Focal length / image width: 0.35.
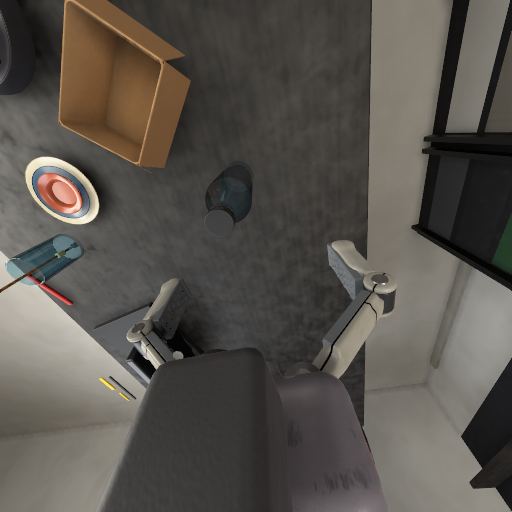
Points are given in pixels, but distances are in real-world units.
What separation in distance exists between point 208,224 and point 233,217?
1.15 inches

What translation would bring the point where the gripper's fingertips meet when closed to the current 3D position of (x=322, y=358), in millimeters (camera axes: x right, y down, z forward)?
(23, 25, -62)

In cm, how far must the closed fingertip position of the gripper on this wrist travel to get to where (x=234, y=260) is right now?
48.1

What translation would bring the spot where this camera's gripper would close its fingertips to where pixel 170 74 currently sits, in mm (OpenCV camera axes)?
(-130, -287, 180)

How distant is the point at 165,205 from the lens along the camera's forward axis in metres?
0.52

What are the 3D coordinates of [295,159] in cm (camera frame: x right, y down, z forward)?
(9.1, -22.2, 46.5)

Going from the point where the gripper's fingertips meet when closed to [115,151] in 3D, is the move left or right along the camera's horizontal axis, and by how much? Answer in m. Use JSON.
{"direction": "left", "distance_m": 0.244}

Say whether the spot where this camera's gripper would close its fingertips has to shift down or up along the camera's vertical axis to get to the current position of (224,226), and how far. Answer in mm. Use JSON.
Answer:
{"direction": "up", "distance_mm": 42}

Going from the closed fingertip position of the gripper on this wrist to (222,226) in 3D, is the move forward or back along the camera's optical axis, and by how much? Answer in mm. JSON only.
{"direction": "forward", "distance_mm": 99}

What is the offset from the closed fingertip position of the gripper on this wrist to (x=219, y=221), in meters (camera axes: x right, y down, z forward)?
(-0.040, -0.047, 0.096)

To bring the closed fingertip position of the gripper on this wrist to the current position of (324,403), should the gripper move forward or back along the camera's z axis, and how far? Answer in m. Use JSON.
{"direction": "back", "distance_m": 0.084}

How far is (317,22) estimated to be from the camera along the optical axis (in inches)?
13.89

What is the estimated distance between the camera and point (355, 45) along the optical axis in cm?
36.8

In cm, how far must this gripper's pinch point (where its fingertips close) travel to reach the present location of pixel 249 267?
49.1

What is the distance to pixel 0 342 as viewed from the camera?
84.30 inches

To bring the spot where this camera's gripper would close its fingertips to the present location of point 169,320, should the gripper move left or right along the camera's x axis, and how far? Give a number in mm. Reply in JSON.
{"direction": "left", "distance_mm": 46}

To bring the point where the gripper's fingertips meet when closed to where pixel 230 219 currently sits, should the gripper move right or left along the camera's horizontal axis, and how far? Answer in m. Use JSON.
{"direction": "left", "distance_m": 0.027}

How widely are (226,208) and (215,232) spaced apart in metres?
0.03

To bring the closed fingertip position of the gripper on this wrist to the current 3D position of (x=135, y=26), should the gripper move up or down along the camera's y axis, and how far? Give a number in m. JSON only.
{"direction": "up", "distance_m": 0.358}

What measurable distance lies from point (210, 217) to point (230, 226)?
0.02 m
